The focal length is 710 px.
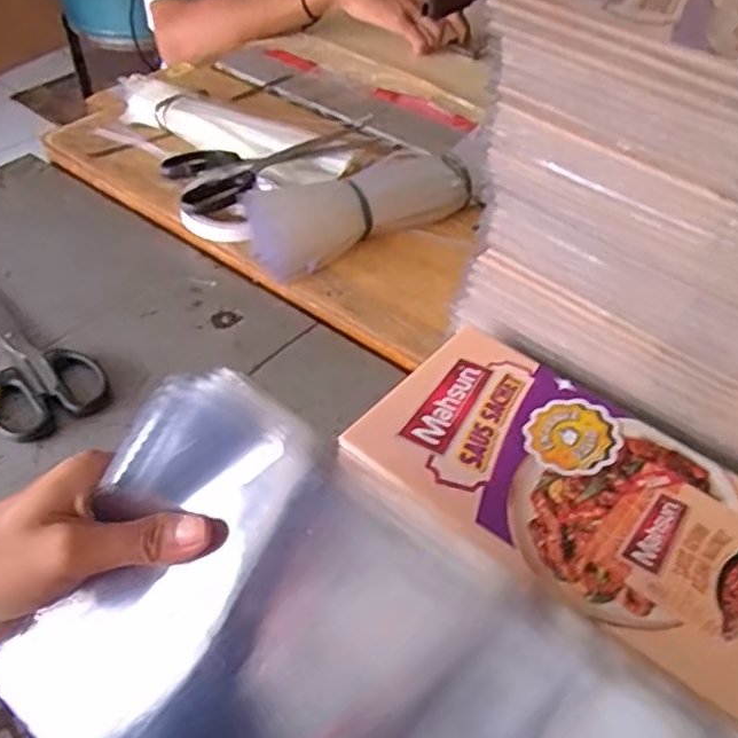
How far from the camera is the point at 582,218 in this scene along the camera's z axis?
0.384 metres

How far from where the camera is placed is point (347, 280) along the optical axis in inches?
22.29

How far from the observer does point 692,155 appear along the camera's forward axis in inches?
12.58

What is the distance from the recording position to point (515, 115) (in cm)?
37.1

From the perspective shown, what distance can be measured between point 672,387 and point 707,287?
7.4 cm

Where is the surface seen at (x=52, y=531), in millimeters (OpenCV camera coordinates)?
(-119, 61, 273)

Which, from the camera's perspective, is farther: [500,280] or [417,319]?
[417,319]

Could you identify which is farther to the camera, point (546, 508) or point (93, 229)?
point (93, 229)

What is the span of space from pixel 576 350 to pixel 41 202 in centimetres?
51.3

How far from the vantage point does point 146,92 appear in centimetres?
74.8

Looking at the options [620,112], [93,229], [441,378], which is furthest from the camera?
[93,229]

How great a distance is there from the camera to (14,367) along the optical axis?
520 millimetres

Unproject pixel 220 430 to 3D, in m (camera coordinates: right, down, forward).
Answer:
(-0.059, 0.025, 0.285)

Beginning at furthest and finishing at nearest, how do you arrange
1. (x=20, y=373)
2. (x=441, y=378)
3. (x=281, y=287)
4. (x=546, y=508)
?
1. (x=281, y=287)
2. (x=20, y=373)
3. (x=441, y=378)
4. (x=546, y=508)

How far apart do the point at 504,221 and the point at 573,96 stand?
0.327 feet

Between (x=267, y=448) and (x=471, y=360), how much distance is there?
202 millimetres

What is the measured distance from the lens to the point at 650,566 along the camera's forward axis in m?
0.347

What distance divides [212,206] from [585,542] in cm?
42.2

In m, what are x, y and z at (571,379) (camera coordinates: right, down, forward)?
(0.127, 0.007, 0.437)

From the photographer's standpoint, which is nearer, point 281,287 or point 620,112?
point 620,112

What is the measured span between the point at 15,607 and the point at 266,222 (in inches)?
14.91

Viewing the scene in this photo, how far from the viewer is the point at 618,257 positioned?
38.4cm

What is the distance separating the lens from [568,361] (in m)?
0.440
